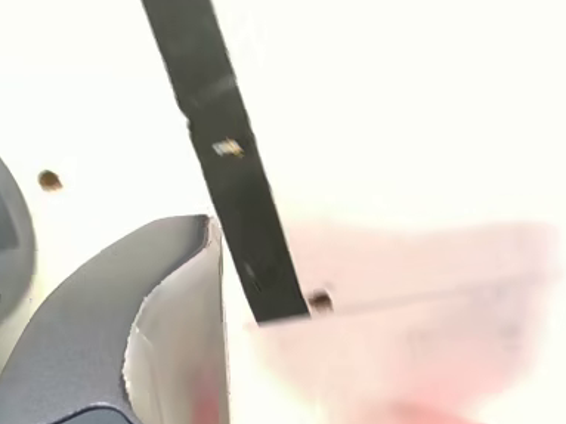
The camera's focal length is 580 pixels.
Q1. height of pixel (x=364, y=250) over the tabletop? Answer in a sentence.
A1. It's 0.0 centimeters up.

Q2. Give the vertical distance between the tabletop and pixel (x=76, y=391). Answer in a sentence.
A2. Its height is 12.2 centimeters.

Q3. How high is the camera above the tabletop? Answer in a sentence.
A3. It's 17.6 centimeters up.

